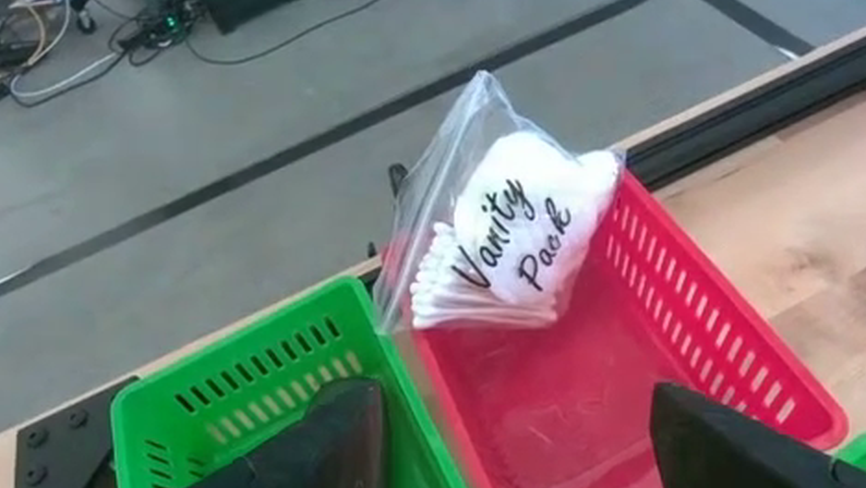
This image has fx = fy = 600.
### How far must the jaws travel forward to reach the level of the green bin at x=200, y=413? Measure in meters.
About 0.129 m.

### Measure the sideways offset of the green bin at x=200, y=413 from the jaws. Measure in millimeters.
Looks like 129 mm left.

